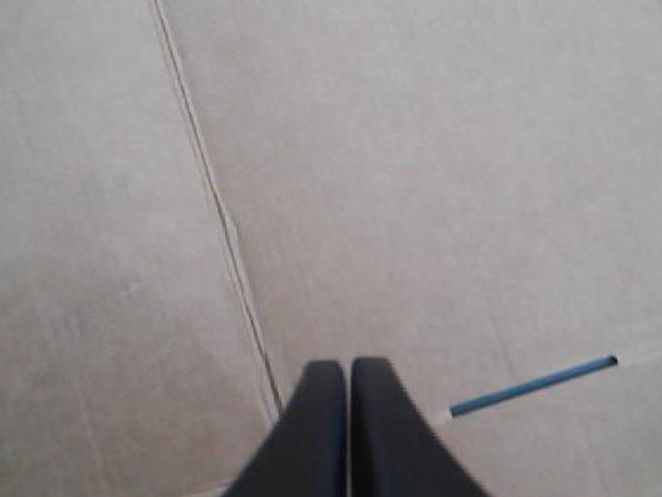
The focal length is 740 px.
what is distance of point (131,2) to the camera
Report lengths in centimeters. 25.5
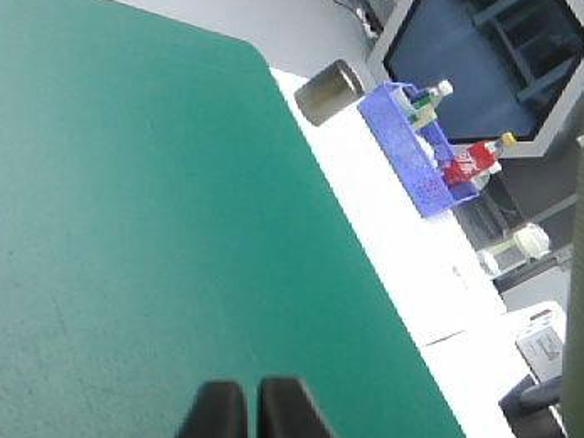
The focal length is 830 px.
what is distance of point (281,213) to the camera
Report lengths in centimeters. 80.4
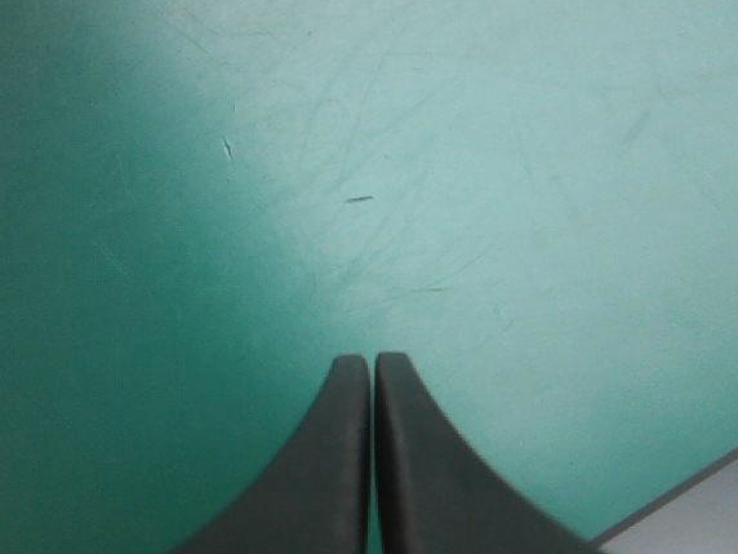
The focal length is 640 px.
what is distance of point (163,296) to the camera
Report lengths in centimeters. 20.6
